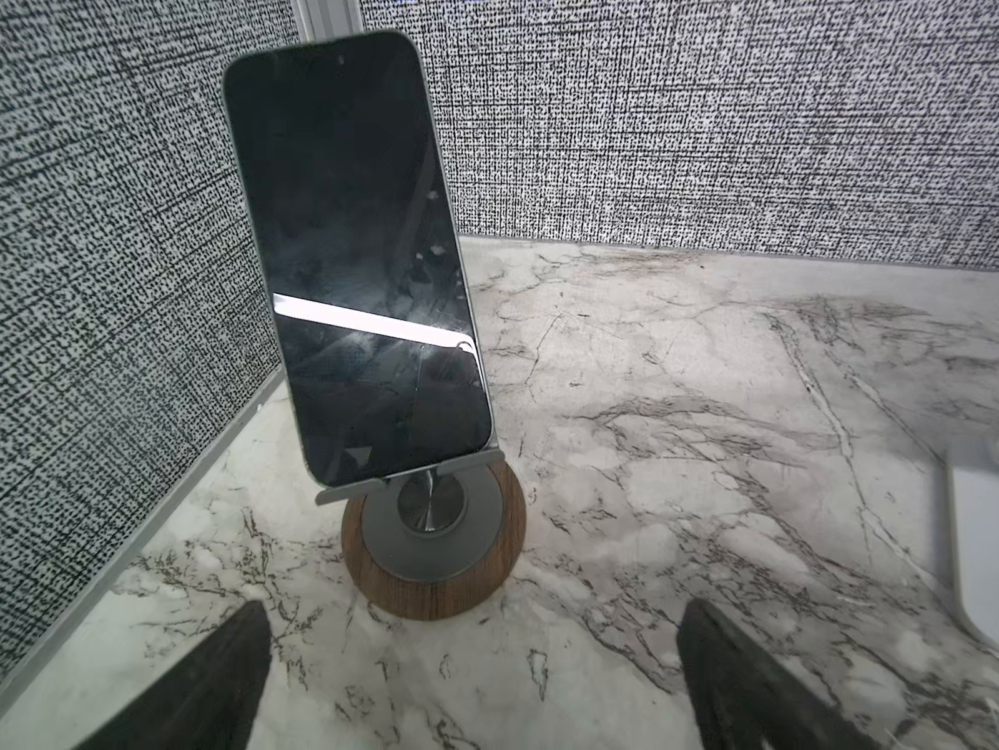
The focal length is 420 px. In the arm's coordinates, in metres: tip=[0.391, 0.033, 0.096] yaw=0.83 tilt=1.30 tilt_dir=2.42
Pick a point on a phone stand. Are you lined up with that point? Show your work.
Phone stand: at (434, 524)
Where the gripper would land if lowered straight down: (485, 728)
Gap right in the picture ≈ -0.021 m
Gap up in the picture ≈ 0.073 m
Picture right, in the arm's axes = (cos(yaw), sin(yaw)) = (cos(0.83), sin(0.83)) = (0.675, 0.738)
Picture up, in the arm's axes = (-sin(yaw), cos(yaw)) = (-0.738, 0.675)
Move = gap right × picture right + gap up × picture up = -0.021 × (0.675, 0.738) + 0.073 × (-0.738, 0.675) = (-0.068, 0.034) m
New position = tip + move = (0.391, 0.033) + (-0.068, 0.034) = (0.323, 0.067) m
Distance to move = √((-0.068)² + 0.034²) = 0.076 m
Lined up (within 0.02 m)? 0.076 ≥ 0.02, so no
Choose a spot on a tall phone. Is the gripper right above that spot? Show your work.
Tall phone: at (330, 118)
Where the gripper would land if lowered straight down: (485, 728)
Gap right in the picture ≈ -0.043 m
Gap up in the picture ≈ 0.134 m
Picture right, in the arm's axes = (cos(yaw), sin(yaw)) = (cos(0.83), sin(0.83)) = (0.675, 0.738)
Picture up, in the arm's axes = (-sin(yaw), cos(yaw)) = (-0.738, 0.675)
Move = gap right × picture right + gap up × picture up = -0.043 × (0.675, 0.738) + 0.134 × (-0.738, 0.675) = (-0.128, 0.059) m
New position = tip + move = (0.391, 0.033) + (-0.128, 0.059) = (0.263, 0.092) m
Distance to move = √((-0.128)² + 0.059²) = 0.141 m
Lined up (within 0.02 m)? 0.141 ≥ 0.02, so no
